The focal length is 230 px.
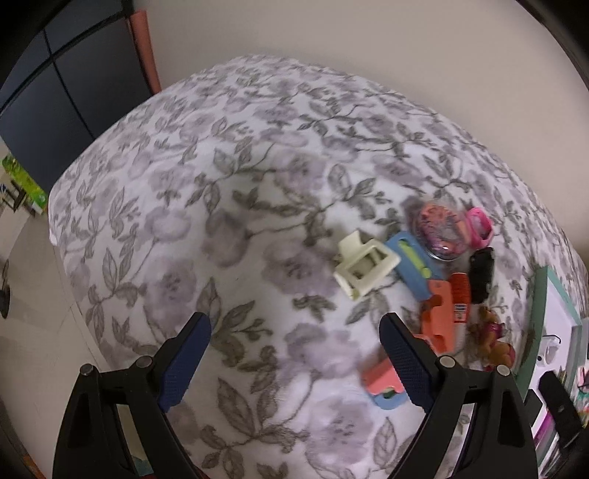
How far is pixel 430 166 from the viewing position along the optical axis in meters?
0.276

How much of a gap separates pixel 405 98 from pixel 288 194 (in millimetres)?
396

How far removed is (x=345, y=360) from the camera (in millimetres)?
175

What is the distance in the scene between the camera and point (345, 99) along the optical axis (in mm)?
348

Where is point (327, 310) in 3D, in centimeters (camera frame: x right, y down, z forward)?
(3.0, 5.0, 19.3)

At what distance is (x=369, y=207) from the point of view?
240mm

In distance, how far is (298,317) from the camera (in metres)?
0.190

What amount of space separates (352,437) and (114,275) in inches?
11.71

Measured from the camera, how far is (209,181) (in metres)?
0.254

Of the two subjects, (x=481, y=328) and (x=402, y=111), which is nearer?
(x=481, y=328)

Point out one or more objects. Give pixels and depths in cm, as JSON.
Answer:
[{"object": "cream hair clip", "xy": [364, 267], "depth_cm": 18.5}, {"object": "flowered bedspread", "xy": [228, 177], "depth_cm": 25.6}]

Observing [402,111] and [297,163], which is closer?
[297,163]

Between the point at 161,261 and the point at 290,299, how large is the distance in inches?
5.55

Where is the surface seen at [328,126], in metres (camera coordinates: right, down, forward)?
(0.053, -0.192, 0.304)

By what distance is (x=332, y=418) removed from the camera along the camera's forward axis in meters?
0.153

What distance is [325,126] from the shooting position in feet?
0.996

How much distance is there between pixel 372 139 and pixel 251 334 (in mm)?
306

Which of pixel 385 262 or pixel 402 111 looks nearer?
pixel 385 262
